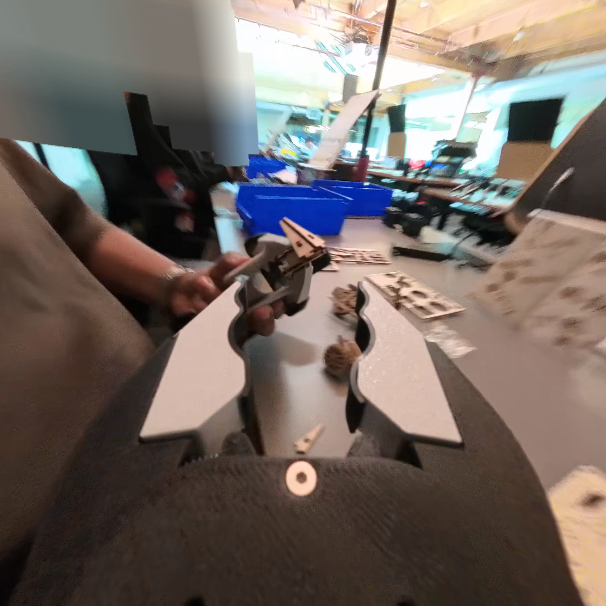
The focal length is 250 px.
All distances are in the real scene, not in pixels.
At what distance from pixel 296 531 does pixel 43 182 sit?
1.330ft

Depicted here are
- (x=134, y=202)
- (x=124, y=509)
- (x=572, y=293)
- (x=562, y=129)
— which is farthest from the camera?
(x=562, y=129)

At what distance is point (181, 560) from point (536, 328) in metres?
0.515

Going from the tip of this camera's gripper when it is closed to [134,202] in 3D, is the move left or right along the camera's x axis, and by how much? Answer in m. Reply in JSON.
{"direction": "left", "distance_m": 0.746}

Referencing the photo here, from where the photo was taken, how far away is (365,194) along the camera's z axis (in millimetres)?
977

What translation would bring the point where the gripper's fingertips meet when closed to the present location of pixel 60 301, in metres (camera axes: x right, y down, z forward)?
(-0.177, 0.014, 0.033)

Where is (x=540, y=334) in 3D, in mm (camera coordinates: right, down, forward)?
(360, 48, 385)

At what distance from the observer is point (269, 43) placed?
4.837m

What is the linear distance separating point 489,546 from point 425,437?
21 millimetres

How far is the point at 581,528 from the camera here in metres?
0.183

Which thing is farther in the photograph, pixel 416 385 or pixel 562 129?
pixel 562 129

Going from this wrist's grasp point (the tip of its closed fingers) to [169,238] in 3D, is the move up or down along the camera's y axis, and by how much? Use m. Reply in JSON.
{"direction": "up", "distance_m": 0.285}

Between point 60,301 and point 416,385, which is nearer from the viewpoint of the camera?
point 416,385

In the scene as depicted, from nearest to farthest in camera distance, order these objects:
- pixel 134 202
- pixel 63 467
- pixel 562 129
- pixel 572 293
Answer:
1. pixel 63 467
2. pixel 572 293
3. pixel 134 202
4. pixel 562 129

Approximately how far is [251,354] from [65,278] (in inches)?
7.18

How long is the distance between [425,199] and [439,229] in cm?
37.6

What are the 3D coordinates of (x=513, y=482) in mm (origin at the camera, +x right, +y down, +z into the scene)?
(44, 37, 53)

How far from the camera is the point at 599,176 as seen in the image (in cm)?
38.9

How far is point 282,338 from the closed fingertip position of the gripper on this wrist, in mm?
196

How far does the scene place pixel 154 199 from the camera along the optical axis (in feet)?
3.588

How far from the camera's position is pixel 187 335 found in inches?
3.61

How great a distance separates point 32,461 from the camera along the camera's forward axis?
0.423 ft

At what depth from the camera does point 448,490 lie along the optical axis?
4.8 centimetres

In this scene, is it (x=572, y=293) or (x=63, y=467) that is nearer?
(x=63, y=467)

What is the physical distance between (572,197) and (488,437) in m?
0.557

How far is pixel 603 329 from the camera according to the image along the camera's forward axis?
33.4 cm

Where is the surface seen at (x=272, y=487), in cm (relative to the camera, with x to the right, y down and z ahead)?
(-0.6, 3.5, 4.9)
